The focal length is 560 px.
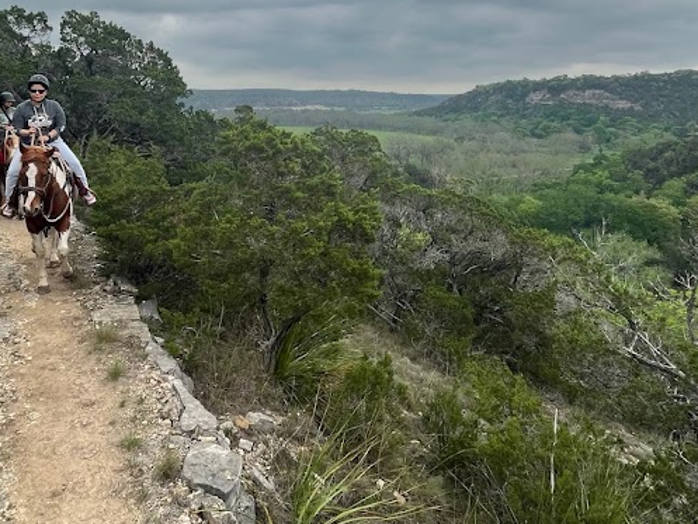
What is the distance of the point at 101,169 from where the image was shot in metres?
10.6

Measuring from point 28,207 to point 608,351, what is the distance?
26.9 feet

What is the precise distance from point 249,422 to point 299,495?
127cm

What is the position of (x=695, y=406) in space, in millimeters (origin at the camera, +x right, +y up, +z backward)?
(3861, -1512, -6987)

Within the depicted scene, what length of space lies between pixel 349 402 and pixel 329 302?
3.30ft

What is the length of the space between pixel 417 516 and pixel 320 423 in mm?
1258

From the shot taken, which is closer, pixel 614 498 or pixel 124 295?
pixel 614 498

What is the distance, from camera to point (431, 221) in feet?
54.7

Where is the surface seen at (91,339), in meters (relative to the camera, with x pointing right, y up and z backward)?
(-2.71, -0.75, -6.04)

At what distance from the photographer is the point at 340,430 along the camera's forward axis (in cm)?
542

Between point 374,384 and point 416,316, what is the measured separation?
8865 mm

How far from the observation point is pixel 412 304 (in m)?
15.7

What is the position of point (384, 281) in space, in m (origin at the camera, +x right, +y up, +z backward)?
(0.89, -0.37, -15.59)

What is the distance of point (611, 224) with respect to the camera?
142 ft

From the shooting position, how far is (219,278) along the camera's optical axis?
21.8ft

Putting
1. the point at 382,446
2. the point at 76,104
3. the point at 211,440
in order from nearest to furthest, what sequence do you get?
the point at 211,440 < the point at 382,446 < the point at 76,104

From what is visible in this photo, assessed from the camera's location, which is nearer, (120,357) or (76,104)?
(120,357)

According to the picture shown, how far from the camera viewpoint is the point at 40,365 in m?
5.59

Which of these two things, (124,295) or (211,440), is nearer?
(211,440)

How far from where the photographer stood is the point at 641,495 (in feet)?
20.0

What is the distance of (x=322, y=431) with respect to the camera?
5.87 metres

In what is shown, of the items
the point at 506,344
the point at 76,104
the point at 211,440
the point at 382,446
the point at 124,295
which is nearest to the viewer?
the point at 211,440

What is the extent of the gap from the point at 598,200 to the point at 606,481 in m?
44.2
